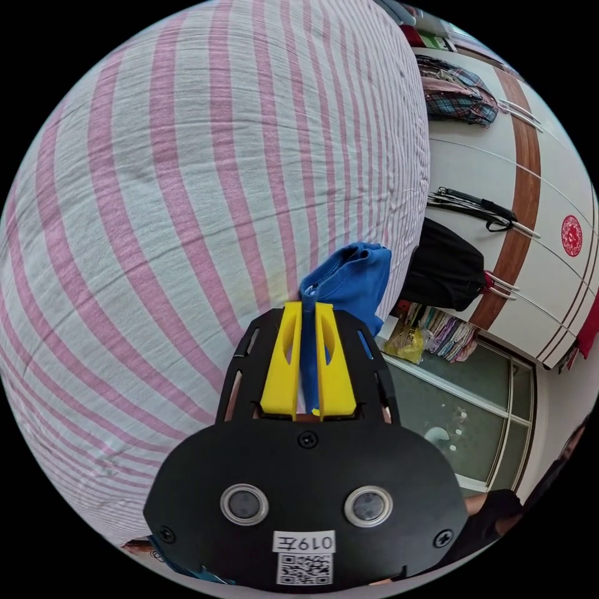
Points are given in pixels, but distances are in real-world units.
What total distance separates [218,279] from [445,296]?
177.0 centimetres

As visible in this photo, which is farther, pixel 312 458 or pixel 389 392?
pixel 389 392

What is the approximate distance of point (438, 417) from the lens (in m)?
1.414

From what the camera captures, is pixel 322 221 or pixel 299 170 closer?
pixel 299 170

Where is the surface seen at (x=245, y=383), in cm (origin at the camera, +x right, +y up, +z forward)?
(-2.5, -3.4, 6.9)

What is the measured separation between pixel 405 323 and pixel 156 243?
259.8 centimetres

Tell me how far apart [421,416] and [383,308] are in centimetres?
189.5

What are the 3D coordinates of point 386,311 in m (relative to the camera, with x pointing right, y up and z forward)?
(0.324, -0.026, 0.630)

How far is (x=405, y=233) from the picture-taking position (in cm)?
49.3

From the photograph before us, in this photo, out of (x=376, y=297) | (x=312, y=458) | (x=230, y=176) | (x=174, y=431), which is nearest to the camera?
(x=312, y=458)

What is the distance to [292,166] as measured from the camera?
126 millimetres

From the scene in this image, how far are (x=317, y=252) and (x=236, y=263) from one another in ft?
0.340

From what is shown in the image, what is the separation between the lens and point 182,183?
75 mm

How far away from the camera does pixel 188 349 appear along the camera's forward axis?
116 mm

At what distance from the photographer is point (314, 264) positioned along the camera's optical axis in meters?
0.205

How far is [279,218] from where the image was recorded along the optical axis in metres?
0.141

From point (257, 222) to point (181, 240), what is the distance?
0.060 m

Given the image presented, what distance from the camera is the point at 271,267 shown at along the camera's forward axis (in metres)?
0.156

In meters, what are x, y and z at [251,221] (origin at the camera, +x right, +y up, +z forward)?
(-0.039, 0.063, 0.122)

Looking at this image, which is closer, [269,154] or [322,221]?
[269,154]

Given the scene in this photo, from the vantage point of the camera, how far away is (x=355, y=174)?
197 millimetres

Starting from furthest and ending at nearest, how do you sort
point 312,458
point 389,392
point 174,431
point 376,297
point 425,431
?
point 425,431 > point 376,297 > point 174,431 > point 389,392 > point 312,458
